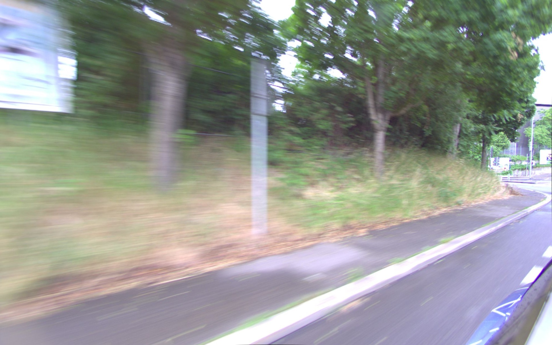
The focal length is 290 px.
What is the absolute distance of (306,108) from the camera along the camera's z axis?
9.85 metres

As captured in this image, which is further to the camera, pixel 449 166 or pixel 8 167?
pixel 449 166

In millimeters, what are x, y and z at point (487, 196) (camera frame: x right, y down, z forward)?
(9967, 1204, 13242)

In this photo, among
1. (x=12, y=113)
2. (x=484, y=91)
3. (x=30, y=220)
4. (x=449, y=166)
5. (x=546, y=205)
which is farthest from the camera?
(x=449, y=166)

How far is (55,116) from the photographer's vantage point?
5.88 m

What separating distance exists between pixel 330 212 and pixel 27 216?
18.6ft

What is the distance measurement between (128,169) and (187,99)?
2961mm

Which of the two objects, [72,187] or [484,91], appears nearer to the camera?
[72,187]

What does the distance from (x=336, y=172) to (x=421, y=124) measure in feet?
31.0

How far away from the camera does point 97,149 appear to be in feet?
17.6

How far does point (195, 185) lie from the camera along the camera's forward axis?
570 cm

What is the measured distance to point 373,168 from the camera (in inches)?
400

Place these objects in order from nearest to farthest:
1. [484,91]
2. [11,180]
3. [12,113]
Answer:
[11,180], [12,113], [484,91]

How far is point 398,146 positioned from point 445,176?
355 cm

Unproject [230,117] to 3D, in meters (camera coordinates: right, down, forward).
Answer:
(-1.37, -1.63, 9.31)

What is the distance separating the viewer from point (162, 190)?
499 cm

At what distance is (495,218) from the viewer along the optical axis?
27.5ft

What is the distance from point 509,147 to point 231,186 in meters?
73.8

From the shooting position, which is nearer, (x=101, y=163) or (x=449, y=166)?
(x=101, y=163)

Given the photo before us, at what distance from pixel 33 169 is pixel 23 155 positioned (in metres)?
1.01

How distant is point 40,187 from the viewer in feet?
13.3

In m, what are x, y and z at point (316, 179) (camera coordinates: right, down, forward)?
(1.32, 0.30, 8.57)

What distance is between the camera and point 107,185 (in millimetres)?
4634
